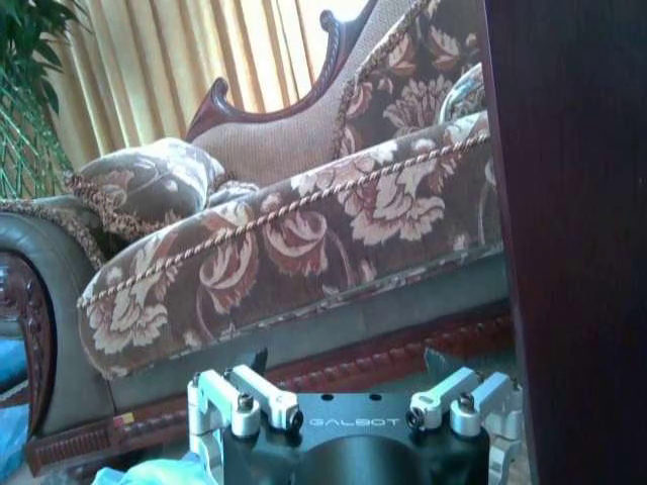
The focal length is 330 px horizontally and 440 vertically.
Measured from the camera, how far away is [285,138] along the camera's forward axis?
61.14 inches

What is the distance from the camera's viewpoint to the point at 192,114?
7.483 feet

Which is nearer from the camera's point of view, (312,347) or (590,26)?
(590,26)

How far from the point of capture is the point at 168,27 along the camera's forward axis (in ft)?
7.05

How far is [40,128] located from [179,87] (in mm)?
813

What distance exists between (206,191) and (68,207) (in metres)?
0.43

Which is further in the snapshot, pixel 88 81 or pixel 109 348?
pixel 88 81

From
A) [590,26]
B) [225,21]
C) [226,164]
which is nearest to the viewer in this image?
[590,26]

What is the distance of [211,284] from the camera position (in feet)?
2.29

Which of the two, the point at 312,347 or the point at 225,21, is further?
the point at 225,21

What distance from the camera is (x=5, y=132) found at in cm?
161.3

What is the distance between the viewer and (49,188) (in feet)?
5.39

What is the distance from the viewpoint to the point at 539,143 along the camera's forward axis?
343 millimetres

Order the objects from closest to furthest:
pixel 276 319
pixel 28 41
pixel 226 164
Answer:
pixel 276 319 < pixel 226 164 < pixel 28 41

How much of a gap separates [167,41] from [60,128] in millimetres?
880

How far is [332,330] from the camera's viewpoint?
0.78 metres

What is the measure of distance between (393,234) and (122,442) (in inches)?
31.61

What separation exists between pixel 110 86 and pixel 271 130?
4.663ft

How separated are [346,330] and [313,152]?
0.88 metres

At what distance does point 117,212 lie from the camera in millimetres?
828

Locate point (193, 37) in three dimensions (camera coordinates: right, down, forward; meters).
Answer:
(-0.886, -1.052, 2.168)

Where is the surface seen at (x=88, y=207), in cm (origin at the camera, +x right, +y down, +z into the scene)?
(-63.2, -8.2, 86.3)

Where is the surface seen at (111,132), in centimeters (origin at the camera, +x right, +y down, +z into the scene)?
(-151.7, -61.3, 229.4)
